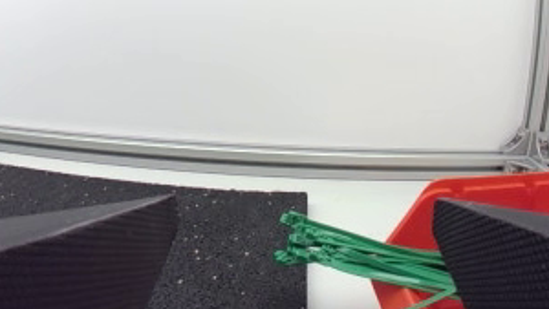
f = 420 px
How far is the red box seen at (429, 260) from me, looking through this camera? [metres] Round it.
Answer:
about 0.29 metres
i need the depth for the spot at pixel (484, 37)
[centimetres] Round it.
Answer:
about 57 centimetres
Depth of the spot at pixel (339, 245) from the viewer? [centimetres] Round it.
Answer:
about 29 centimetres
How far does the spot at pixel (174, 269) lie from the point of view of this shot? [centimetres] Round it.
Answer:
about 37 centimetres
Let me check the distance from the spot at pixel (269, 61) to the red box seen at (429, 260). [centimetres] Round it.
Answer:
about 41 centimetres
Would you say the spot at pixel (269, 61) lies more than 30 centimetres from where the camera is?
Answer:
yes
